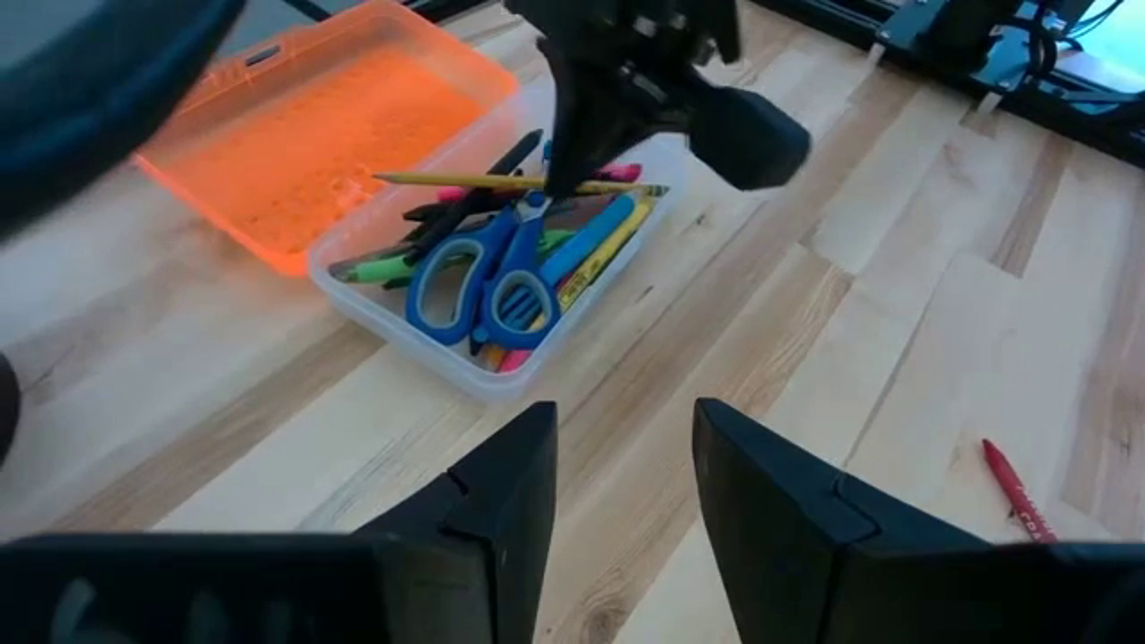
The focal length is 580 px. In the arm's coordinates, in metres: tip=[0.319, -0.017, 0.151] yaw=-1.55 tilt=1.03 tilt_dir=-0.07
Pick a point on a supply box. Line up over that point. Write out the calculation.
Supply box: at (469, 349)
Spot straight below the gripper: (541, 619)
Offset right in the picture ≈ -0.043 m
Offset up in the picture ≈ 0.122 m
Picture right, in the arm's axes = (cos(yaw), sin(yaw)) = (cos(-1.55), sin(-1.55)) = (0.021, -1.000)
Picture up, in the arm's axes = (-sin(yaw), cos(yaw)) = (1.000, 0.021)
Move = offset right × picture right + offset up × picture up = -0.043 × (0.021, -1.000) + 0.122 × (1.000, 0.021) = (0.121, 0.046) m
Target = tip + move = (0.319, -0.017) + (0.121, 0.046) = (0.440, 0.029) m
Distance to move = √(0.121² + 0.046²) = 0.129 m
Lined up to begin with (within 0.02 m)? 0.129 ≥ 0.02, so no
